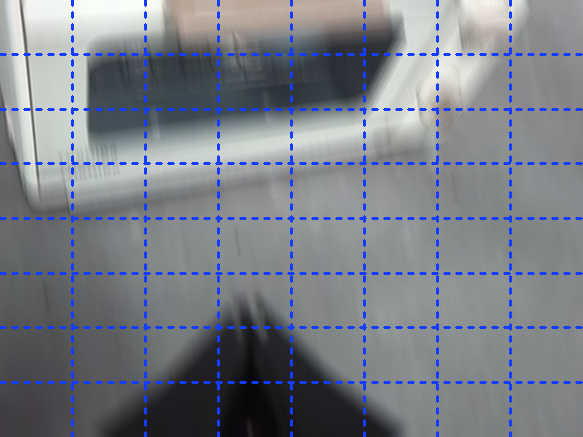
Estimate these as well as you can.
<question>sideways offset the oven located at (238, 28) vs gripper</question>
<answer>0.6 cm to the left</answer>
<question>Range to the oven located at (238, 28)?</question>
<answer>34.6 cm</answer>
